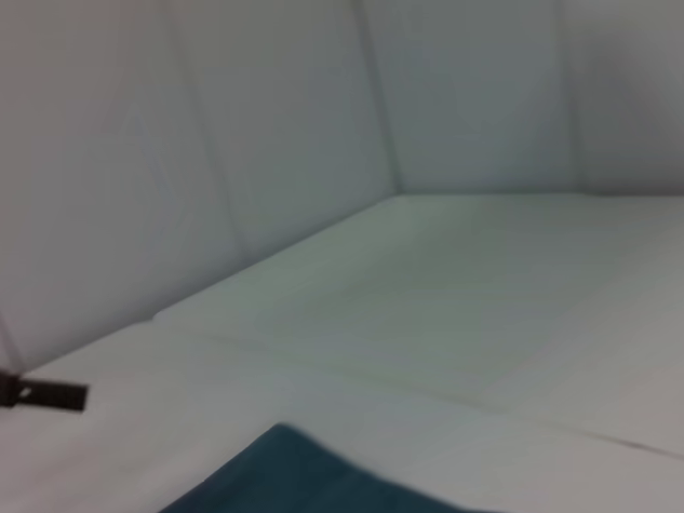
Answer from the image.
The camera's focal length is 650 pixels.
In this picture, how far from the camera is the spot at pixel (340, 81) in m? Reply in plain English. Maybe 1.20 metres.
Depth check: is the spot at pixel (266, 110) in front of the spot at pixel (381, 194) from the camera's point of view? Yes
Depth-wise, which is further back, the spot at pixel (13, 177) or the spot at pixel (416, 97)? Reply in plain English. The spot at pixel (416, 97).
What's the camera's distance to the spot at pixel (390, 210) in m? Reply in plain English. 1.23 metres from the camera.
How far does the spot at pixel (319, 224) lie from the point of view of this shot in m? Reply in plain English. Around 1.21 metres.
